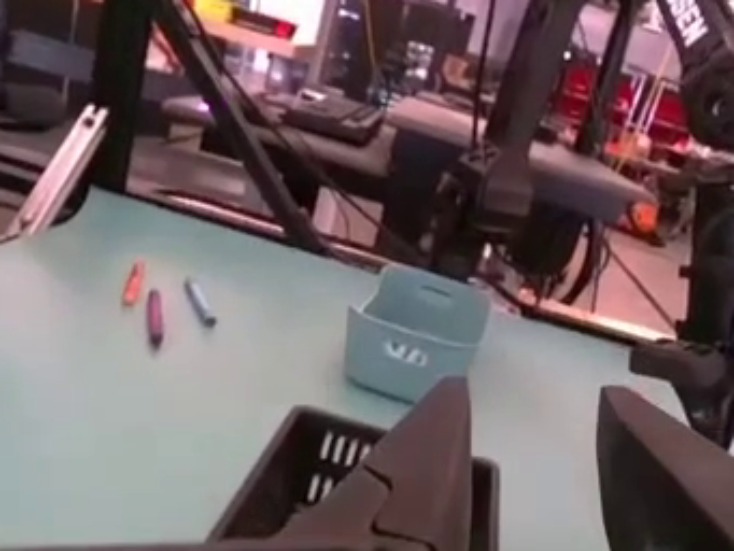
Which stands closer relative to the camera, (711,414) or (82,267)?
(711,414)

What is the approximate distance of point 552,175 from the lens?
3.840 feet

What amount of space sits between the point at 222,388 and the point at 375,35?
13.021ft

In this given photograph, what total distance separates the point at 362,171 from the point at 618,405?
104.2 centimetres

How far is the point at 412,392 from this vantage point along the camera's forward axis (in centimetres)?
51.0

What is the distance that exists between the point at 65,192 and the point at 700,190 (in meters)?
0.55

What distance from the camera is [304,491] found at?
36.9 centimetres

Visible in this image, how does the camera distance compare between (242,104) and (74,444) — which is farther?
(242,104)

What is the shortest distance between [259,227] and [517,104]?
0.30 m

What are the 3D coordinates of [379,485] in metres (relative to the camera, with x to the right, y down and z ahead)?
(0.001, 0.021, 0.070)

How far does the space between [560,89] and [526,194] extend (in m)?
0.11

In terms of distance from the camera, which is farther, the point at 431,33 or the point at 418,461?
the point at 431,33

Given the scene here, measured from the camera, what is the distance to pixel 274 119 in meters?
1.16

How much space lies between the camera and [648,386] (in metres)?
0.66

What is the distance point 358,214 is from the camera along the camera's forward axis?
1095 mm

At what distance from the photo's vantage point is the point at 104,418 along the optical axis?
16.53 inches

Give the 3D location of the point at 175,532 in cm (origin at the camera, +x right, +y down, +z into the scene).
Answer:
(-9.0, 12.3, 34.6)

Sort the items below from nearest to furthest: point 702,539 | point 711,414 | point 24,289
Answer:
point 702,539, point 711,414, point 24,289

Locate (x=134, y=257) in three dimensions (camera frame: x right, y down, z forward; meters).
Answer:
(-0.200, -0.015, 0.652)

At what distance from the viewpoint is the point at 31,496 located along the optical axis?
1.145 ft

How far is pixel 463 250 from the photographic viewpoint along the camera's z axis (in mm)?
722

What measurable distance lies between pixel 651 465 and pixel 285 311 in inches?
21.98

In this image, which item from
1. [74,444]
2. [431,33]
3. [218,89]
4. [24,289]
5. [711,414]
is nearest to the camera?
[74,444]
